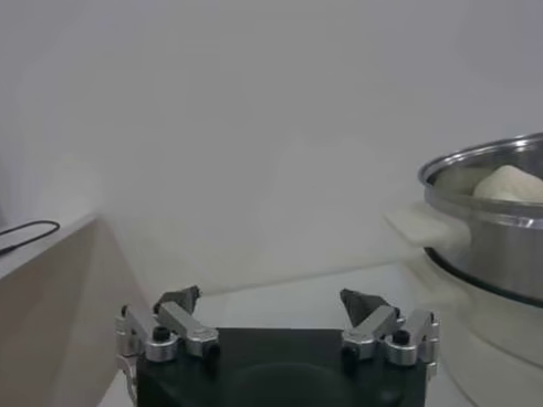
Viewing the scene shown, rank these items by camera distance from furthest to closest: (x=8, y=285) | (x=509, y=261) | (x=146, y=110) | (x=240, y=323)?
1. (x=8, y=285)
2. (x=146, y=110)
3. (x=240, y=323)
4. (x=509, y=261)

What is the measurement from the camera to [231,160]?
25.33 inches

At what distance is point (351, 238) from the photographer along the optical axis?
0.662 m

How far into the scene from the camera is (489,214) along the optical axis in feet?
0.879

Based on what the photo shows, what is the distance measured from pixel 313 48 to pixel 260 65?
9.1 cm

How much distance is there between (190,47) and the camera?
60.9 cm

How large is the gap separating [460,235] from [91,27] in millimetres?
649

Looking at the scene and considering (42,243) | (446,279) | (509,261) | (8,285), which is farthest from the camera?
(8,285)

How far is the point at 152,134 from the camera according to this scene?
641mm

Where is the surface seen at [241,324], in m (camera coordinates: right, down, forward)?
(-0.048, 0.192, 0.576)

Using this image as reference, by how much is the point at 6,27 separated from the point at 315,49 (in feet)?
1.789

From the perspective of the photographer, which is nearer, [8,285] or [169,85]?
[169,85]

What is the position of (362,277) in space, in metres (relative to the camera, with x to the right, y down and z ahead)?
(0.157, 0.128, 0.639)

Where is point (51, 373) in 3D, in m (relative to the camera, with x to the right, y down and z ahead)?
(-0.483, 0.372, 0.771)

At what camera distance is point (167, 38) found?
60.8cm

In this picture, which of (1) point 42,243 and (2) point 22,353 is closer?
(1) point 42,243

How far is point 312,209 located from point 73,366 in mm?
616

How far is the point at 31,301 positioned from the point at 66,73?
46.5 centimetres

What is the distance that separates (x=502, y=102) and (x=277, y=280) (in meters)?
0.484

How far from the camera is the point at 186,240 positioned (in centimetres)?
67.9

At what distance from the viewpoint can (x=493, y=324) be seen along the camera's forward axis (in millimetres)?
298

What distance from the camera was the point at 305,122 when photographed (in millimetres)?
624

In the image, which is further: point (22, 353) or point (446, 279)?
point (22, 353)
